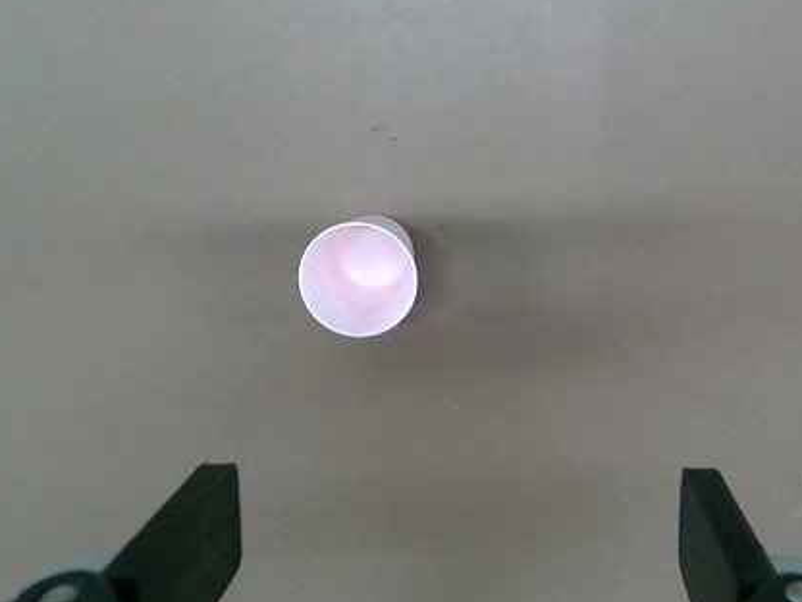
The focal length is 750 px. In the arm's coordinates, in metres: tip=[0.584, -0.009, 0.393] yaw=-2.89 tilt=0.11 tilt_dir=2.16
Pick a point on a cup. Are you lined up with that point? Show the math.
Cup: pixel (357, 269)
Where the gripper would land: (478, 184)
Error right in the picture ≈ -0.092 m
Error up in the picture ≈ -0.060 m
Picture right, in the arm's axes = (cos(yaw), sin(yaw)) = (cos(-2.89), sin(-2.89)) = (-0.969, -0.249)
Picture up, in the arm's axes = (-sin(yaw), cos(yaw)) = (0.249, -0.969)
Move = error right × picture right + error up × picture up = -0.092 × (-0.969, -0.249) + (-0.060) × (0.249, -0.969) = (0.074, 0.081) m
New position = tip + move = (0.584, -0.009) + (0.074, 0.081) = (0.658, 0.072) m
Distance to move = √(0.074² + 0.081²) = 0.110 m
Lined up (within 0.02 m)? 0.110 ≥ 0.02, so no
